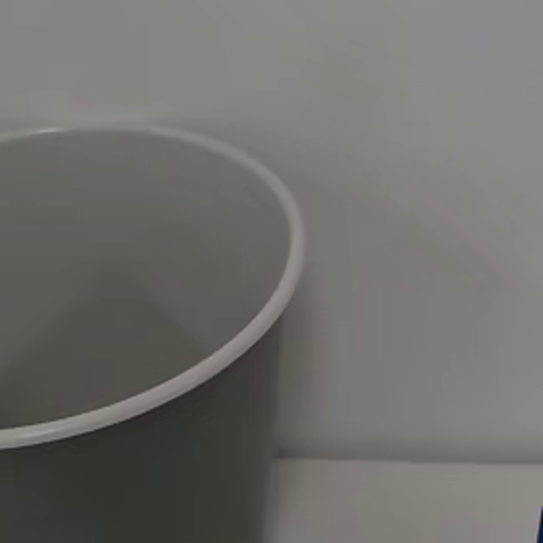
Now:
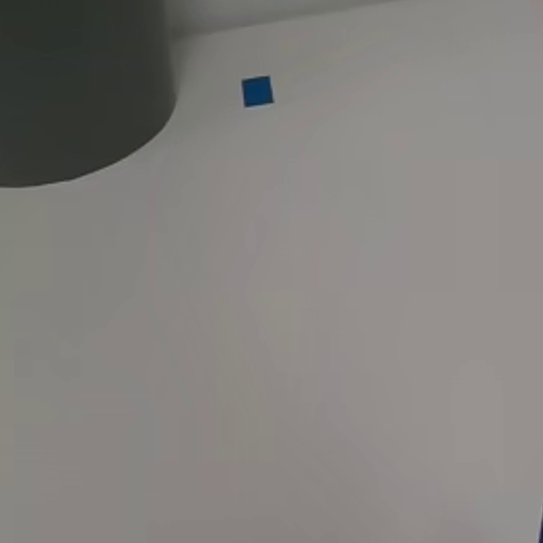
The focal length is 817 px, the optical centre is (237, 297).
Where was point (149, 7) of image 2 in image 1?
out of view
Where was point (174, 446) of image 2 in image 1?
out of view
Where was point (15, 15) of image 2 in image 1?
out of view
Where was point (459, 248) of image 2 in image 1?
out of view
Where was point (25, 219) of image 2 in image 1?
out of view
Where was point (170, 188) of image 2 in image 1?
out of view
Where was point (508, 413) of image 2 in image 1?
out of view
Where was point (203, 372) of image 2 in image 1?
out of view
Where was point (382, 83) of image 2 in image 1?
out of view
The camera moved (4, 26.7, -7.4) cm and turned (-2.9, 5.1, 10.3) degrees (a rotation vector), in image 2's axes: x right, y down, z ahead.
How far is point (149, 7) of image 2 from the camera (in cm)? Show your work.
Match in image 1: out of view, so can't triangulate
Depth by eye ≈ 46.3 cm
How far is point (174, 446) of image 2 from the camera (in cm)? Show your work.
Match in image 1: out of view, so can't triangulate
Depth by eye ≈ 31.9 cm
